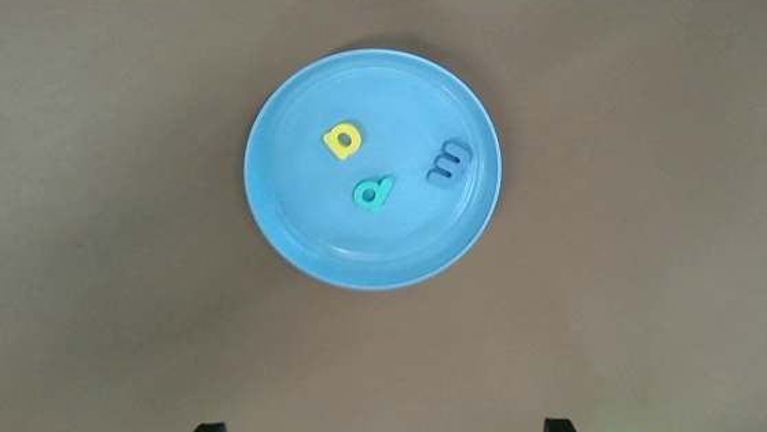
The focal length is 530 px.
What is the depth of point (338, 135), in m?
0.408
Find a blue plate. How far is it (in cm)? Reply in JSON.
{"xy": [373, 157], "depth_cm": 42.4}
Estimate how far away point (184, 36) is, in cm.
37.0
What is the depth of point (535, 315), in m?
0.522
